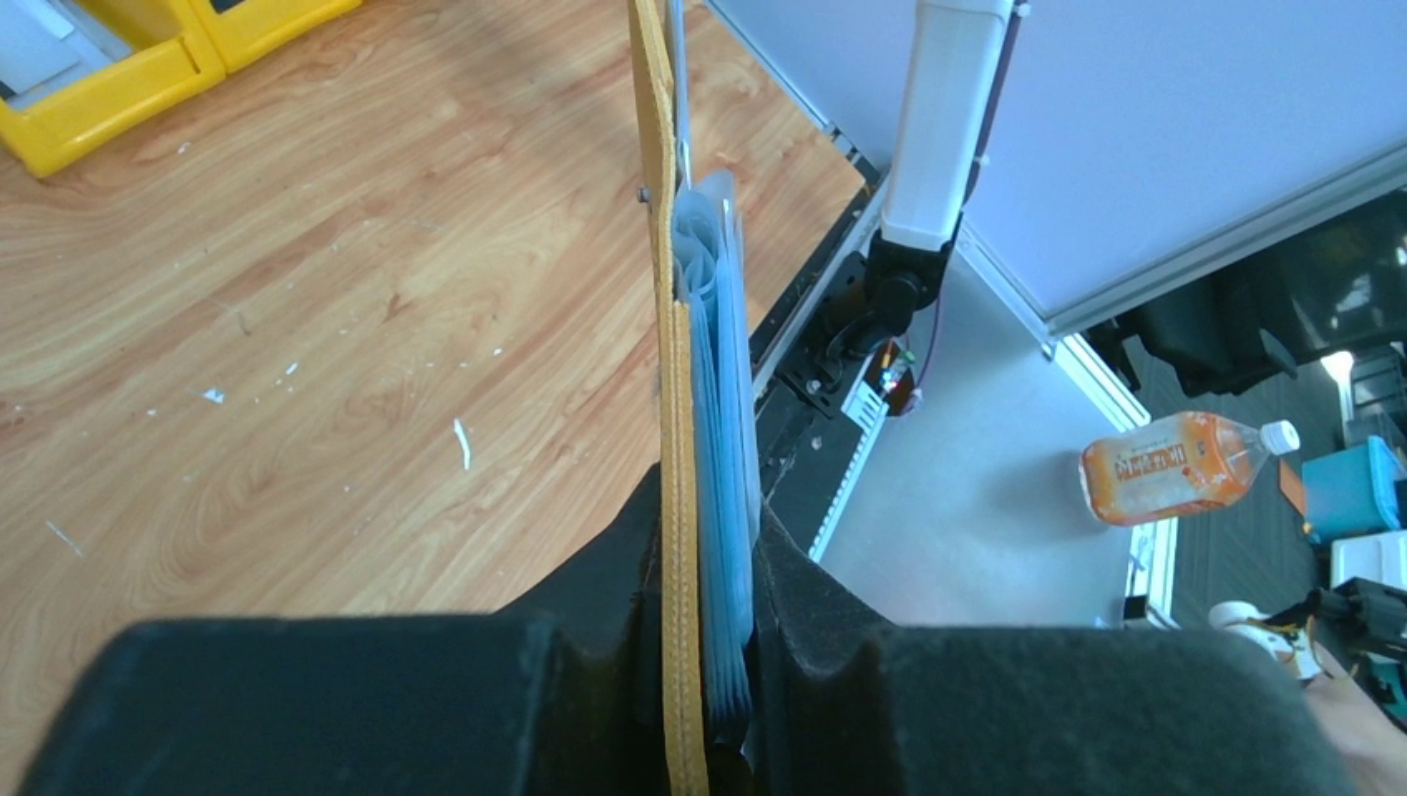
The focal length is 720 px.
Camera distance of the orange bottle? I need it in millimeters. No need to be exact.
The orange bottle appears at a camera distance of 738 millimeters.

I'm curious how wide the orange bottle is. I need it in millimeters. No need to be exact.
The orange bottle has a width of 103 millimeters.

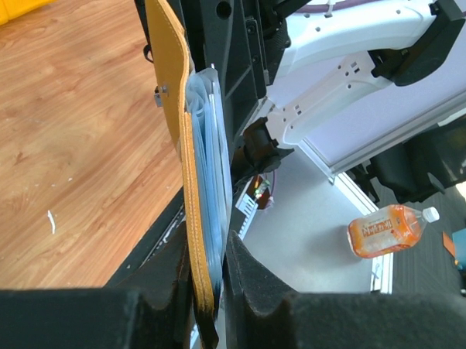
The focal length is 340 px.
Camera distance of the orange bottle? I need it in millimeters. No need to be exact.
The orange bottle appears at a camera distance of 778 millimeters.

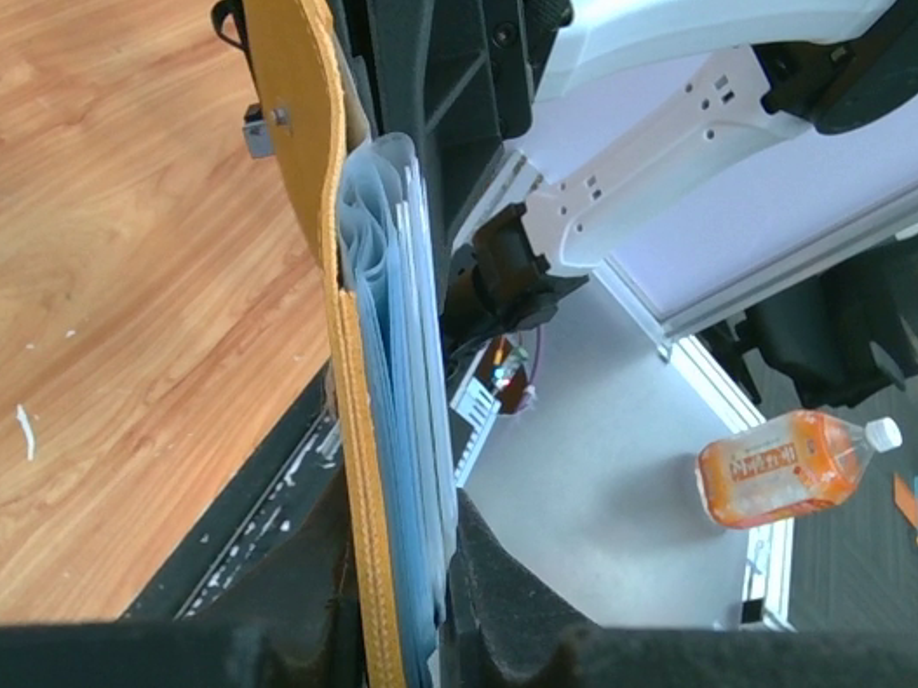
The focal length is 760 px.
Camera distance of the orange bottle? I need it in millimeters. No need to be exact.
The orange bottle appears at a camera distance of 783 millimeters.

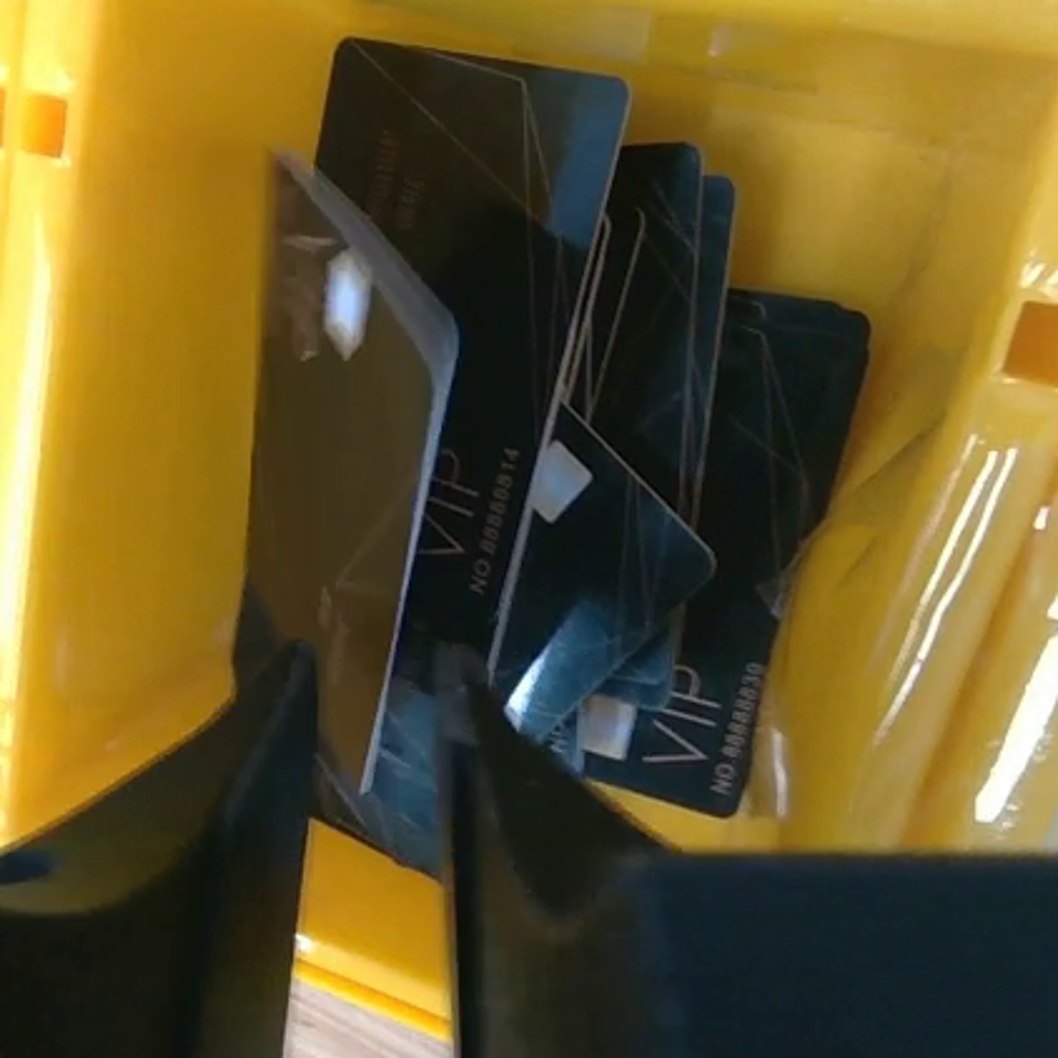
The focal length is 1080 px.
Camera distance of the card @ 362,344? I need it in millimeters. No need to be exact.
The card @ 362,344 appears at a camera distance of 160 millimeters.

